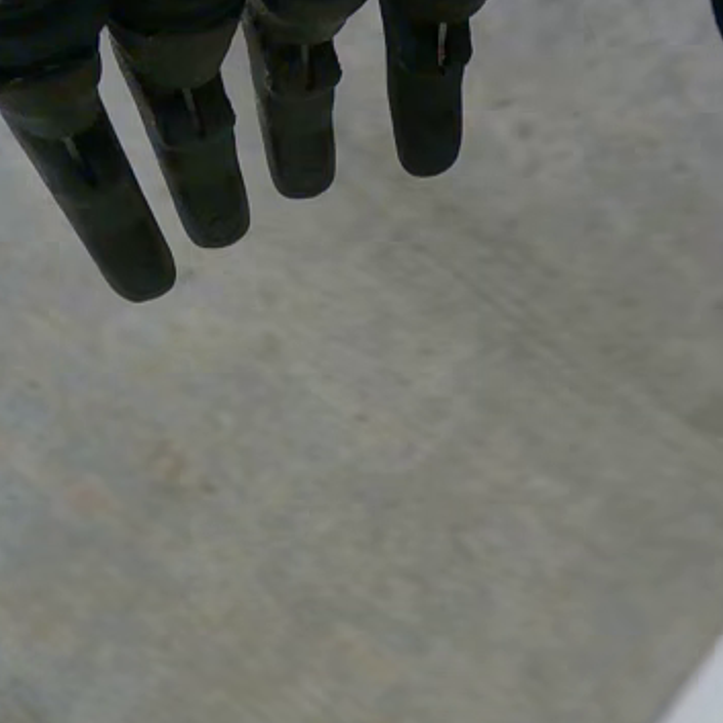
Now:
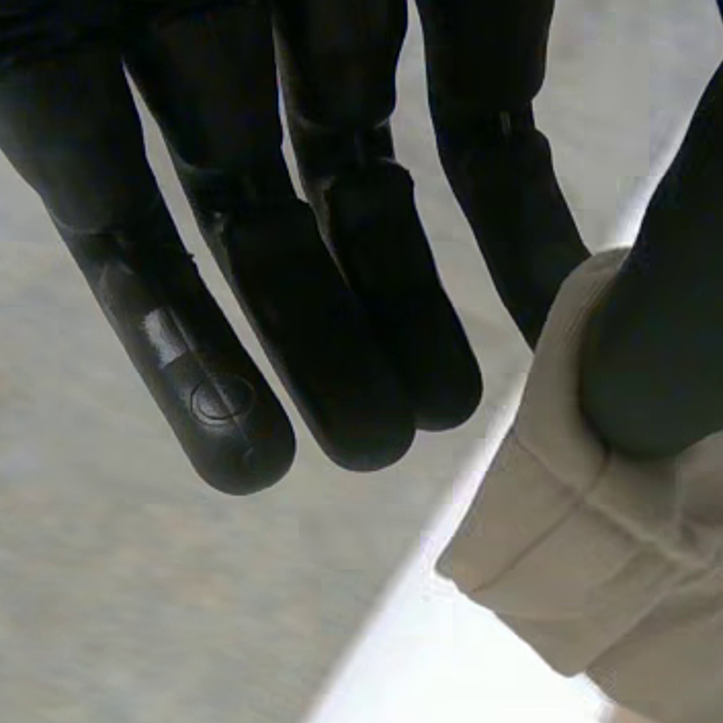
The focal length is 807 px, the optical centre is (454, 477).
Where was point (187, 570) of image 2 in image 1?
[378, 713]
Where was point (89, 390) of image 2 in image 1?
[283, 486]
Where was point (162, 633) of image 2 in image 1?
out of view
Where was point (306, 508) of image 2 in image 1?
[529, 648]
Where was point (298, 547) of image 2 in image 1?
[515, 697]
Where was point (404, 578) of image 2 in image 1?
out of view
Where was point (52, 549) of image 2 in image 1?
[226, 673]
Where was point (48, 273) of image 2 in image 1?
[251, 350]
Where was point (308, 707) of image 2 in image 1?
out of view
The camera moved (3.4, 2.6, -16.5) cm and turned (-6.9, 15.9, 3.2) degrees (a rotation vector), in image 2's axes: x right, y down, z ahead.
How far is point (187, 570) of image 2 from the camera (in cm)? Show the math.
Same point in image 1: (378, 713)
Lens distortion: small
Without the rotation = (378, 713) rotated by (6.9, -15.9, -3.2) degrees = (157, 632)
Parallax in y = 632 - 570 = 62 px
Pixels from centre = 632 - 477 = 155 px
Depth = (focal length * move down - pixels from centre * move ahead) / parallax = (807 * 2.6 - 155 * (-16.5)) / 62 = (2098.2 - (-2557.5)) / 62 = 4655.7 / 62 = 75.1 cm
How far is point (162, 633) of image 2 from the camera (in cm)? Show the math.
Same point in image 1: out of view, so can't triangulate
Depth ≈ 74.1 cm
